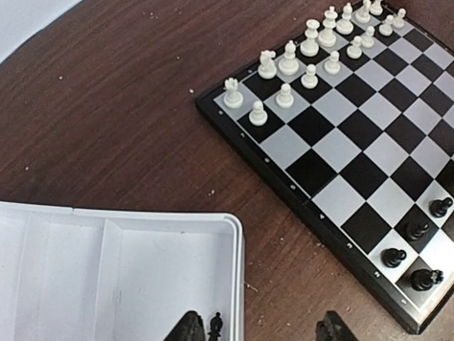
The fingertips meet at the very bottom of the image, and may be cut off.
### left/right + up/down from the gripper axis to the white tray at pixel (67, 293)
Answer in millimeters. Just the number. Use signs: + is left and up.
167, -115

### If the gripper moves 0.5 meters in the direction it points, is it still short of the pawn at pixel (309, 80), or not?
No

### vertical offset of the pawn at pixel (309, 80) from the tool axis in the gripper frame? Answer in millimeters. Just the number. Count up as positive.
32

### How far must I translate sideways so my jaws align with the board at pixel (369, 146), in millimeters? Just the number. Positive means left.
-95

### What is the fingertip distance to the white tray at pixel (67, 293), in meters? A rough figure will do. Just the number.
0.23

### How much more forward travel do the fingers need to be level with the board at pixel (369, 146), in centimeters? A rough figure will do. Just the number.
19

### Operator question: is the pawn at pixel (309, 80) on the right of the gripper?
Yes

